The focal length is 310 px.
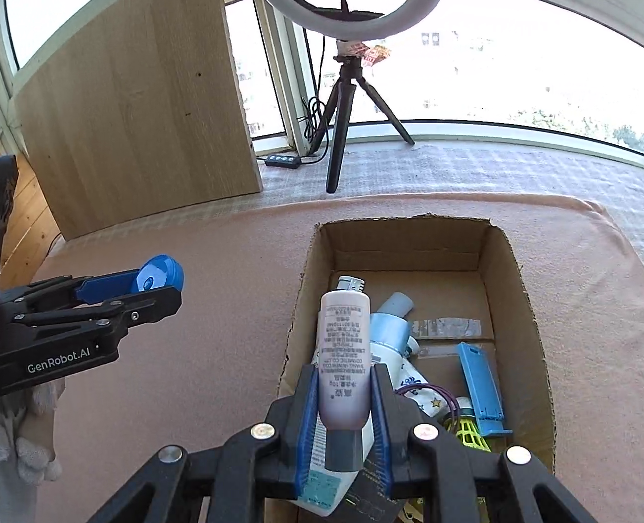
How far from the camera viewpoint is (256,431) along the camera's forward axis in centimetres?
7.2

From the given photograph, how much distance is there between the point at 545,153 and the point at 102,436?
806mm

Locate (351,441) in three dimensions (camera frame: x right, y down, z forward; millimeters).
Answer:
(10, 64, 95)

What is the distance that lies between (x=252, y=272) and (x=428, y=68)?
0.462m

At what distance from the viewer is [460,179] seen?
409mm

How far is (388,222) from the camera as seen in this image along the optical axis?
26.8cm

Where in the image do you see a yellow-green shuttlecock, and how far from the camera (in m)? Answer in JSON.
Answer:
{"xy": [473, 434], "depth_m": 0.155}

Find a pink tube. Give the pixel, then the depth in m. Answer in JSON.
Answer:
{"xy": [344, 353], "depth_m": 0.109}

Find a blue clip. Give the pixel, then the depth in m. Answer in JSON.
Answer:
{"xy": [482, 387], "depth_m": 0.186}

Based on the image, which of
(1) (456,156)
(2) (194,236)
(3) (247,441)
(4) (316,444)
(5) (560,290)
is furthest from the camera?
(1) (456,156)

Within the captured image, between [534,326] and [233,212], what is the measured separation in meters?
0.409

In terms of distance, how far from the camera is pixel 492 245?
0.247m

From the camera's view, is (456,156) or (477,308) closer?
(477,308)

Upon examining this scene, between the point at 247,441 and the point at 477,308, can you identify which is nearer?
the point at 247,441

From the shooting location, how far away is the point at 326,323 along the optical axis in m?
0.120

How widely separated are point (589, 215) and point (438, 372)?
13.67 inches

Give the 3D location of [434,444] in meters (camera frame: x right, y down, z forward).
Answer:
(0.028, 0.045, 0.063)

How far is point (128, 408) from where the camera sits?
0.250 m

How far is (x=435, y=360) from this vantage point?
23.1 centimetres

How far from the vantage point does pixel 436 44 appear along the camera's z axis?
1.351 feet
